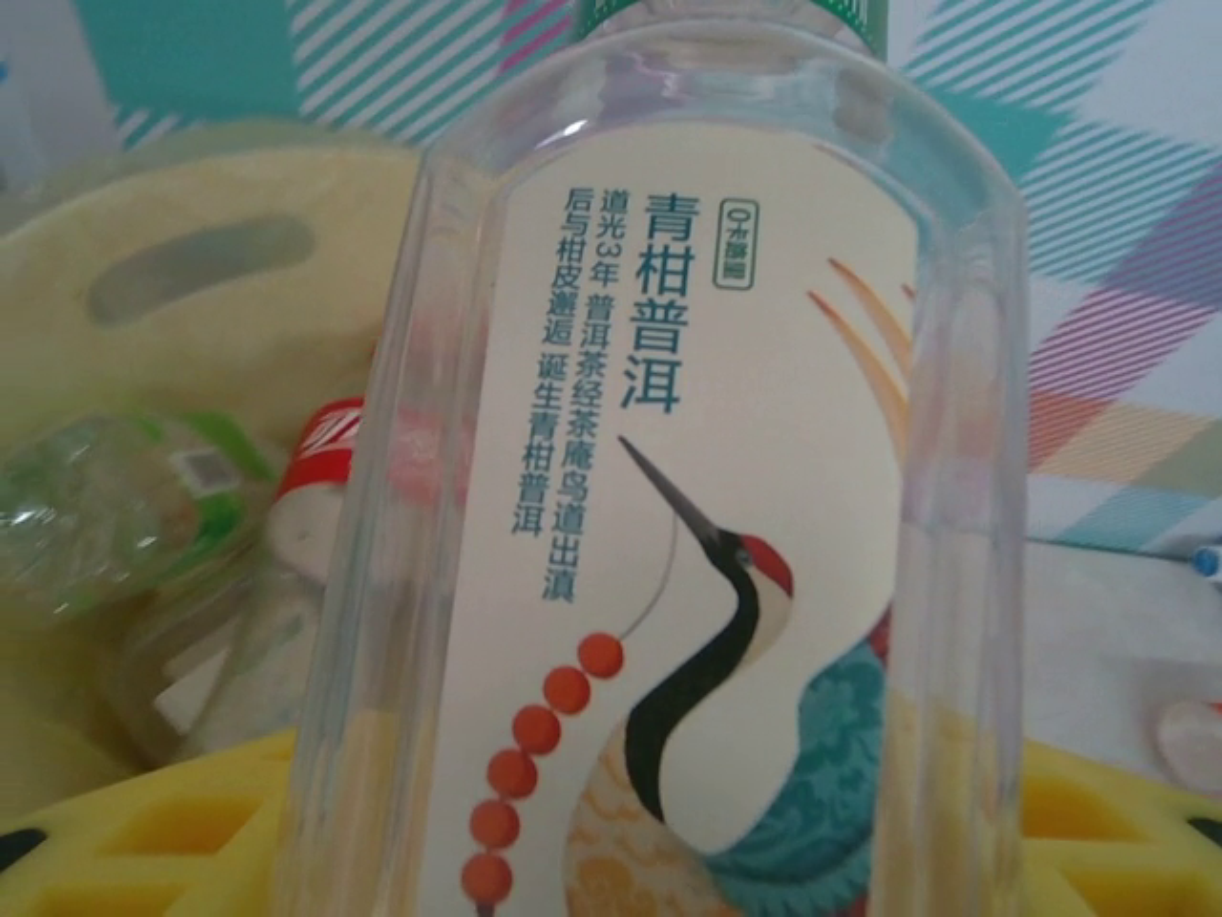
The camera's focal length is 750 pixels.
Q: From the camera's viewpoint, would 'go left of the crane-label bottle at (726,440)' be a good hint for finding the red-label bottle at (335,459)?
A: Yes
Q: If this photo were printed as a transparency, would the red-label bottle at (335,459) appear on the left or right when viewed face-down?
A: Right
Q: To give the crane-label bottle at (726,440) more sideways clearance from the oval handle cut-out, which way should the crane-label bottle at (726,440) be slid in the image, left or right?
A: Right
